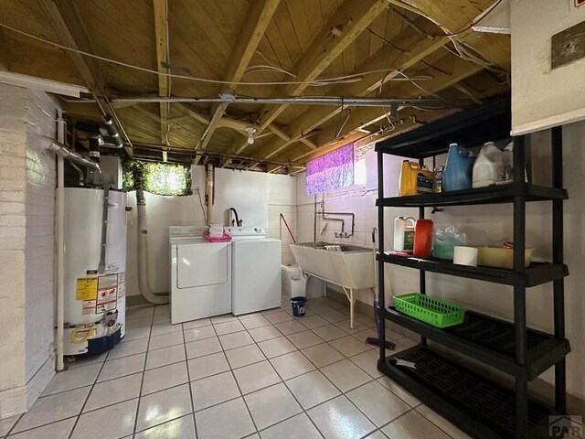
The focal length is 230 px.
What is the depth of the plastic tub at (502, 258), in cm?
139.4
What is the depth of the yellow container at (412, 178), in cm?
174.8
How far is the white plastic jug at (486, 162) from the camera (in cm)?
135.2
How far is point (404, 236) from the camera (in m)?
1.966
